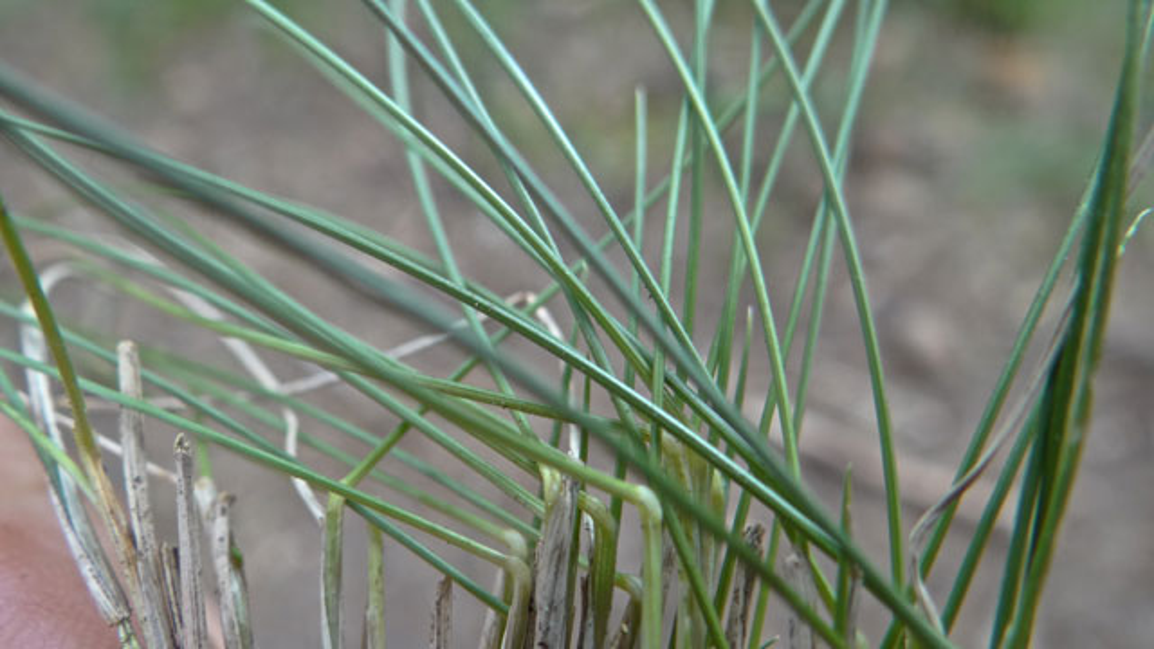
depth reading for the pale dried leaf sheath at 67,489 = 13.7 centimeters.
